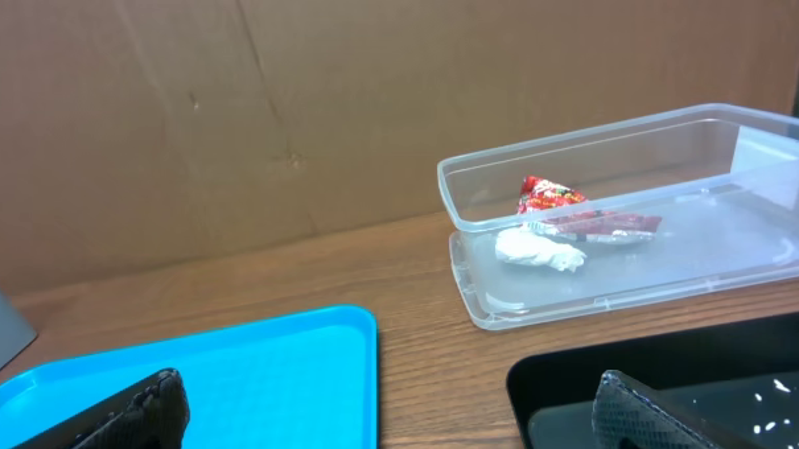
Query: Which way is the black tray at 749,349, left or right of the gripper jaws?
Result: Right.
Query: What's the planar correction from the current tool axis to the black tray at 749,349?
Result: 9.1 inches right / 4.3 inches down.
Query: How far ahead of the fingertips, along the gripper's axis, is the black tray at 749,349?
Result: 5.9 inches.
